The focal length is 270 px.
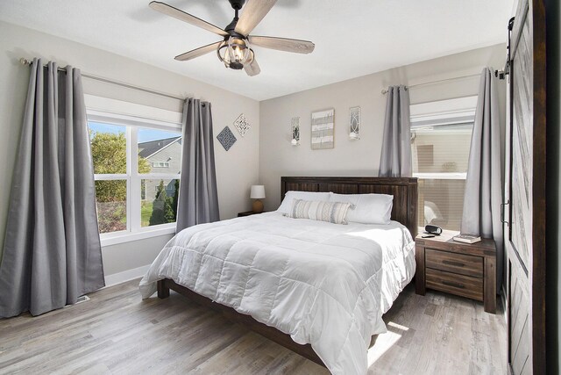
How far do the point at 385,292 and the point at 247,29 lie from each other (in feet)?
7.24

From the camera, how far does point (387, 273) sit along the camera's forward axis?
6.90 feet

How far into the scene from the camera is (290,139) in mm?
4461

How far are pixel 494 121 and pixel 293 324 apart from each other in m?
2.73

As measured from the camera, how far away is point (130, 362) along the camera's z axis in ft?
5.90

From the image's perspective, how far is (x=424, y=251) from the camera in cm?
279

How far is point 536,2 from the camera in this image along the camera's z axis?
2.81 feet

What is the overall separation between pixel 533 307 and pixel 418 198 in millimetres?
2578

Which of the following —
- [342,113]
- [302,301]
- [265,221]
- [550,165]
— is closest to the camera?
[550,165]

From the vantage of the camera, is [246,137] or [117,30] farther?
[246,137]

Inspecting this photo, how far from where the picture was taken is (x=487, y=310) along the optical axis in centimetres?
243

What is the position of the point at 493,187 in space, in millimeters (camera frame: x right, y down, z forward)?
(2120, 0, 2688)

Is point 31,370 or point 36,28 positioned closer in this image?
point 31,370

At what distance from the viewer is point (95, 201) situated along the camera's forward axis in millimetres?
2848

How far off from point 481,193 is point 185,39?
134 inches

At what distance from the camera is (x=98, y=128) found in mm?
3100

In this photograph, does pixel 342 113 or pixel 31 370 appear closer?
pixel 31 370

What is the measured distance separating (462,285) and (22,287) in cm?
407

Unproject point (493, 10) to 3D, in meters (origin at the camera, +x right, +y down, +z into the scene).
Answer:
(1.75, -1.46, 2.22)

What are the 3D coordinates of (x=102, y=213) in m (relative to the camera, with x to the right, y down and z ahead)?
(-2.09, 0.31, 3.17)

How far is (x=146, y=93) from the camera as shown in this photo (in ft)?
10.9

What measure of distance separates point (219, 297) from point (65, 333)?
130cm

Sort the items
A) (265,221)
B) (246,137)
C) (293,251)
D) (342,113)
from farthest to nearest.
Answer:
1. (246,137)
2. (342,113)
3. (265,221)
4. (293,251)
